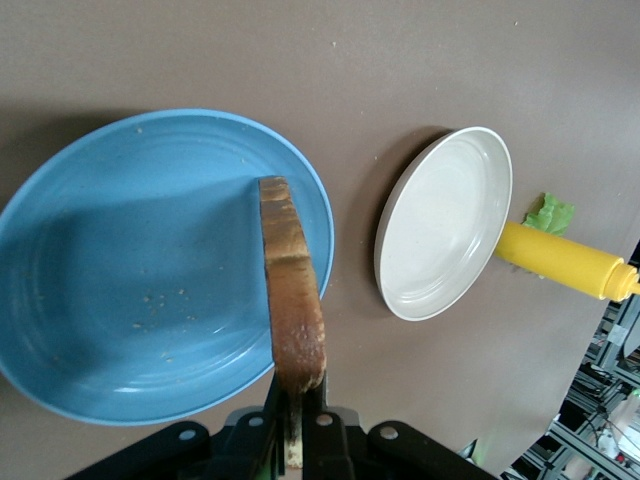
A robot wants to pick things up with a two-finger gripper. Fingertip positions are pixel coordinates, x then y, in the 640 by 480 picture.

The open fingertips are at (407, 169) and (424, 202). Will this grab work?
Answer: No

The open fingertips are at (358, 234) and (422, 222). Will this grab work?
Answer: Yes

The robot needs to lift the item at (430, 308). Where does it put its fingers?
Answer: [[399, 153], [430, 215]]

